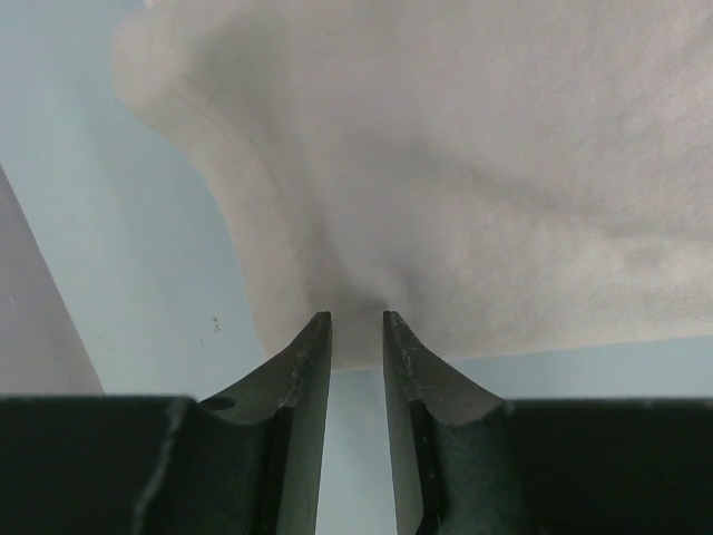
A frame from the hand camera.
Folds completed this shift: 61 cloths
How far is the white cloth located at (468, 167) from the end of the gripper fingers?
0.06m

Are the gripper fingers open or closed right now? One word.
Open

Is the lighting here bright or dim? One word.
Dim

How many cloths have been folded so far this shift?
61 cloths

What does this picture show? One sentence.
A pale cloth lies on a light blue surface, with two dark gripper fingers in the foreground.

